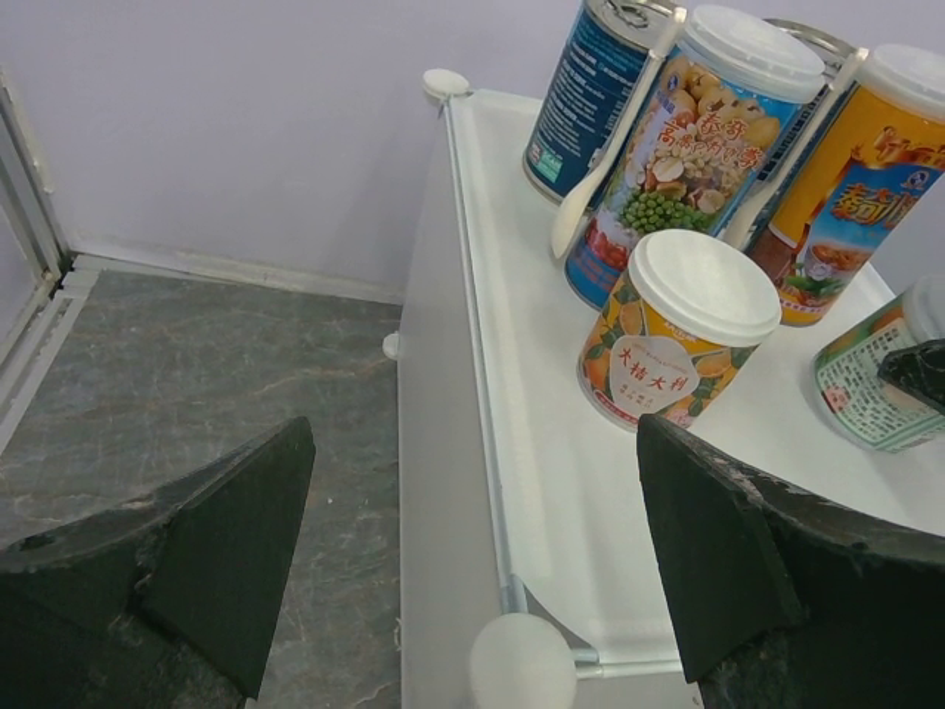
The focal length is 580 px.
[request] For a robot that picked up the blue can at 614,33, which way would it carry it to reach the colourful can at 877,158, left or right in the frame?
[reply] right
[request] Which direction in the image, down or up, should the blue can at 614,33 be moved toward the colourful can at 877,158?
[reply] down
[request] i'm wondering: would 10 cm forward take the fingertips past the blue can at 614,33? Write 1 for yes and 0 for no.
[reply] 0
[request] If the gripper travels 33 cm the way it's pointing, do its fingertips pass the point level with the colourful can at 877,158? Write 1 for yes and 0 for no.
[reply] 1
